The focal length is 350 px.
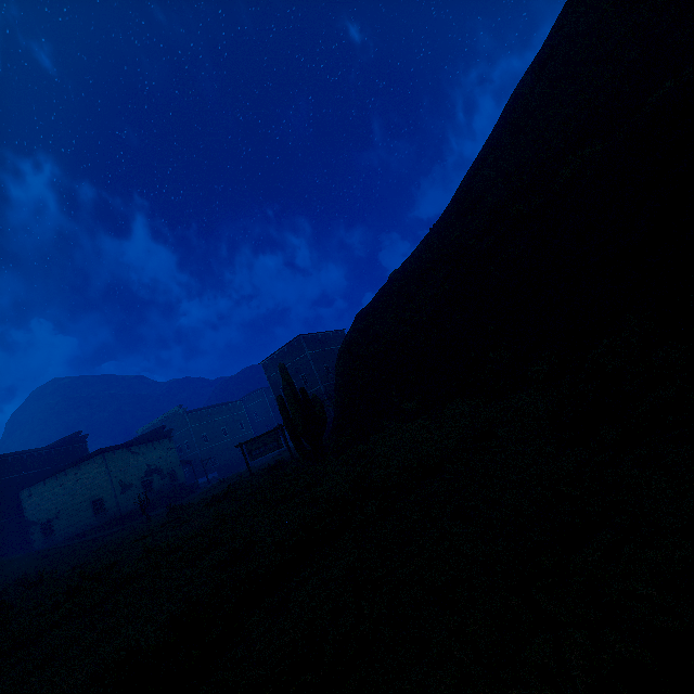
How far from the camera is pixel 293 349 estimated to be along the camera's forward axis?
39.9 m

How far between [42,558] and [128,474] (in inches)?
568

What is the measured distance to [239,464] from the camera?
59281 mm

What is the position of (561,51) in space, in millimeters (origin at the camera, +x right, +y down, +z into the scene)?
(7416, -10232, 12016)

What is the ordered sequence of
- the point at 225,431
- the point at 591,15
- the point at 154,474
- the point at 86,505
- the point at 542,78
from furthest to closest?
the point at 225,431 > the point at 154,474 > the point at 86,505 > the point at 542,78 > the point at 591,15

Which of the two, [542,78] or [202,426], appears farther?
[202,426]

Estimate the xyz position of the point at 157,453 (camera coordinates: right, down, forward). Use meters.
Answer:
(-21.73, 12.26, 39.84)

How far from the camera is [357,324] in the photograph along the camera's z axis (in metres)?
16.8

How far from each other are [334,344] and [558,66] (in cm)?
3334

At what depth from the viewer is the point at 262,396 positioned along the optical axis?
78250 millimetres

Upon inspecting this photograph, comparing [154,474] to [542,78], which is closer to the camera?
[542,78]

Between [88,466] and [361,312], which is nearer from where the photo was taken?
[361,312]

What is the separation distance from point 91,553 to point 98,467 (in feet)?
62.8

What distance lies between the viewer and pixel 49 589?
1007cm

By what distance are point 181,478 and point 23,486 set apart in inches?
592

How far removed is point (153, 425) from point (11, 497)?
24292 mm

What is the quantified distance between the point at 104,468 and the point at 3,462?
1229cm

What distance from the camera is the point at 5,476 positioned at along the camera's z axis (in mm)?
35219

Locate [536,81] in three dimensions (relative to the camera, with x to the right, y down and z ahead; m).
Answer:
(6.99, -9.79, 12.81)

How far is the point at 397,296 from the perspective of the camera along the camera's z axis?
1527 centimetres

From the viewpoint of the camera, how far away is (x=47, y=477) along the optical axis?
33.8m

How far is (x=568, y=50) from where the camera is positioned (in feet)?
38.3

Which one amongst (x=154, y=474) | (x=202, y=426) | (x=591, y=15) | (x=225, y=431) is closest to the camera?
(x=591, y=15)
